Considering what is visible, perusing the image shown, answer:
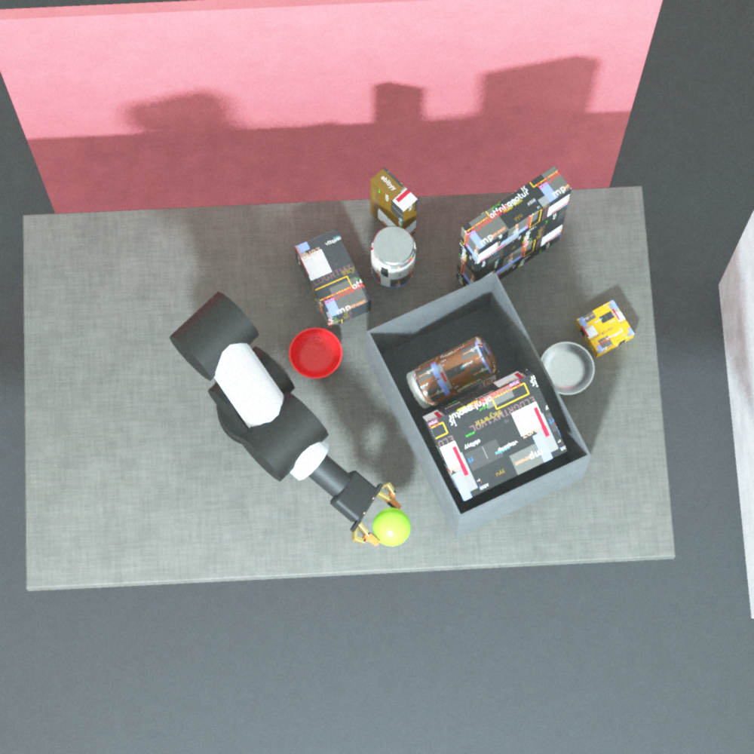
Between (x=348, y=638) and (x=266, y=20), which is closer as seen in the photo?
(x=266, y=20)

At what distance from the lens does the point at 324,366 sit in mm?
4194

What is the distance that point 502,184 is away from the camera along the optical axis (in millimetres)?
4840

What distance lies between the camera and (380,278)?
13.802 ft

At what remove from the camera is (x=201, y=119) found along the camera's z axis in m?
4.41

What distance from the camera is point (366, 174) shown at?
4.74m

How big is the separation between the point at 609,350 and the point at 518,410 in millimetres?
327

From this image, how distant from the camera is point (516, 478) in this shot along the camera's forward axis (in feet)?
13.57

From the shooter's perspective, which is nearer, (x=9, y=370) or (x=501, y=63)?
(x=501, y=63)

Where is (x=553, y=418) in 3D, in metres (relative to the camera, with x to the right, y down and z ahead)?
(0.325, 0.075, 4.123)

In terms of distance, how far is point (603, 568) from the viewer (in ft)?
15.65

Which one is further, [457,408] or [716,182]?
[716,182]

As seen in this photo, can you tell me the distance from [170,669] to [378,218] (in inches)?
43.64

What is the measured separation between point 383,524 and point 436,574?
2.762 feet

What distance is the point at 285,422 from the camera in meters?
3.87

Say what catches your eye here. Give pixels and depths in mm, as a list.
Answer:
- jar [393,256]: 4119 mm
- bowl [315,353]: 4201 mm

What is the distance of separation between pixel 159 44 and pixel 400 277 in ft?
2.02

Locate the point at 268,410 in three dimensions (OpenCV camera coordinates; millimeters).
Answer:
(-188, 58, 3877)
